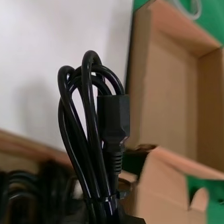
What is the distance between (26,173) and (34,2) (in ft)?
0.677

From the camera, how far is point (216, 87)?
47.9cm

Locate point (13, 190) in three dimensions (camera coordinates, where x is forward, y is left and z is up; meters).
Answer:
(0.230, 0.091, -0.073)

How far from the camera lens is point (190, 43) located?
19.42 inches

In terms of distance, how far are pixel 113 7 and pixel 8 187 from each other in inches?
12.16

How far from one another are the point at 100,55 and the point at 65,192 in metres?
0.196

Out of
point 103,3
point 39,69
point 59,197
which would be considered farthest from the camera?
point 103,3

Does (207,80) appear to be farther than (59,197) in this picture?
Yes

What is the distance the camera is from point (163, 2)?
0.409 metres

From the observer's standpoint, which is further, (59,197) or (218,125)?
(218,125)

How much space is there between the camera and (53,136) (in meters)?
0.288

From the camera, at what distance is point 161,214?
1.098ft

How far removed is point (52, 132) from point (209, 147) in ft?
0.927

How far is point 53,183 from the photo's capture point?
0.807 ft

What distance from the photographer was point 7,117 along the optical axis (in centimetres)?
25.9

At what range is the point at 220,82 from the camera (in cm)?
47.7

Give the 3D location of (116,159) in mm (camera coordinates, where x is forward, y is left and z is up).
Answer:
(138, -2, -25)

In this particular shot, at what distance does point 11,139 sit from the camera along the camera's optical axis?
0.700ft

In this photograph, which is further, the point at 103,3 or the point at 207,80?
the point at 207,80

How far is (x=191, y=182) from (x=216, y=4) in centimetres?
44.4

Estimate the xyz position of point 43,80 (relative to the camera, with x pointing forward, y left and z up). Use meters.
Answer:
(0.295, 0.080, 0.036)

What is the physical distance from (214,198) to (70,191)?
0.309 meters

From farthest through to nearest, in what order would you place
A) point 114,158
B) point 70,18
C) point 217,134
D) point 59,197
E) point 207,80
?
point 207,80 → point 217,134 → point 70,18 → point 59,197 → point 114,158
